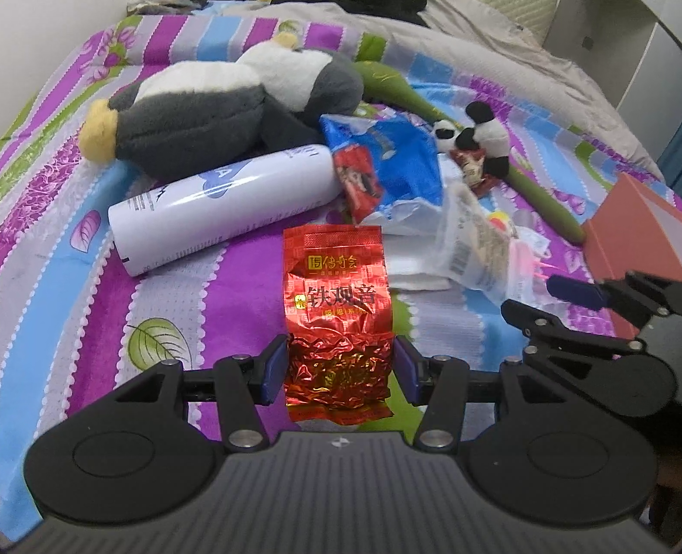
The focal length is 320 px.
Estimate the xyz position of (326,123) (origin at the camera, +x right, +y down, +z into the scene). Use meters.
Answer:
(-0.015, -0.154, 0.299)

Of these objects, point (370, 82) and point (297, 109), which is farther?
point (370, 82)

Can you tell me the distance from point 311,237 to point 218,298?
0.097 metres

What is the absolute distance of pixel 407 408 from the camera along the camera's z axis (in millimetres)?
190

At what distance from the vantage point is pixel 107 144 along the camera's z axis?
196mm

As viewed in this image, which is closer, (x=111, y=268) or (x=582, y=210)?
(x=111, y=268)

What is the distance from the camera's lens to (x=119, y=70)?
0.445 meters

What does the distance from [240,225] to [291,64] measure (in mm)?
186

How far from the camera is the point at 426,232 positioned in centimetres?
25.9

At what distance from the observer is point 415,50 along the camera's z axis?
0.485 meters

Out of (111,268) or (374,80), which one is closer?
(111,268)

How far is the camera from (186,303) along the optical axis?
21.3 centimetres

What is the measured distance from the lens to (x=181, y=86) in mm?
224

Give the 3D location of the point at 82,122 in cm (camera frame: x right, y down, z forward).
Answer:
(-41.2, -24.1, 34.4)

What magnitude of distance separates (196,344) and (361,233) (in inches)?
5.17

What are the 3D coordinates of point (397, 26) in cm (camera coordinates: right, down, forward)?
(12.6, -55.9, 55.5)

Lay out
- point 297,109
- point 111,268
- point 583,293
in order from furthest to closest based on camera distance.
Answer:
point 297,109, point 111,268, point 583,293

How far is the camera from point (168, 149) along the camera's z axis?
0.731 feet

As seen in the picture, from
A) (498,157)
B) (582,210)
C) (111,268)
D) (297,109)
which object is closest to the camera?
(111,268)

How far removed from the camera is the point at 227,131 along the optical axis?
9.98 inches

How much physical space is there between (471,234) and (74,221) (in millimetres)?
378

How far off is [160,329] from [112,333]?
0.134 ft

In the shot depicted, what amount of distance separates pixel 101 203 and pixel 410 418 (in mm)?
343
